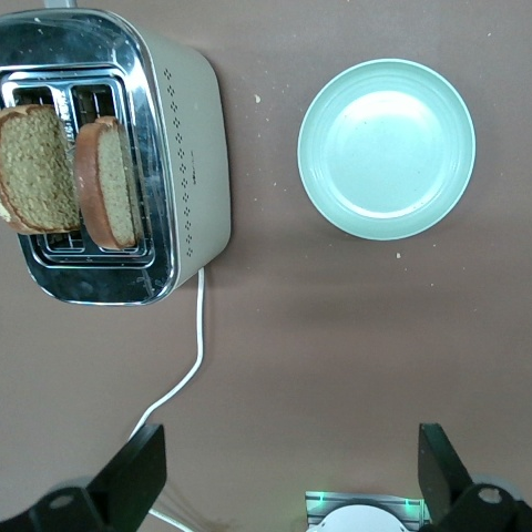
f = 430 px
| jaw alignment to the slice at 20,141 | Left: 23cm / up: 15cm. |
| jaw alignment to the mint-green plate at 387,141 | Right: 9cm / up: 18cm. |
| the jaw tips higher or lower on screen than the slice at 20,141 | Lower. |
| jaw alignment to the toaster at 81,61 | Left: 18cm / up: 21cm. |
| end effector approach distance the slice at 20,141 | 19cm. |
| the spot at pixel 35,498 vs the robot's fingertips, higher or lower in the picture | Lower. |
